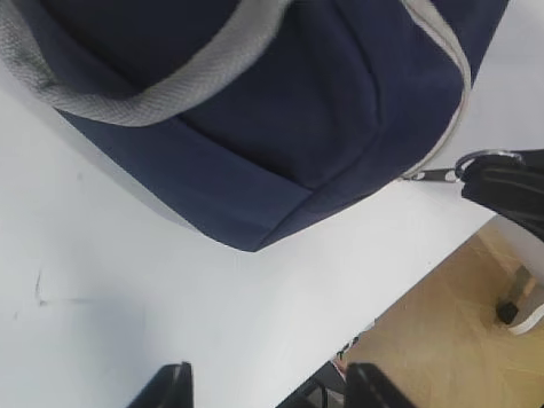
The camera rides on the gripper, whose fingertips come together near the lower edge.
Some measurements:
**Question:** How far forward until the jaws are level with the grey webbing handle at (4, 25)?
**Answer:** 0.090 meters

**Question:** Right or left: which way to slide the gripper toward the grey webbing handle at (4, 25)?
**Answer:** left

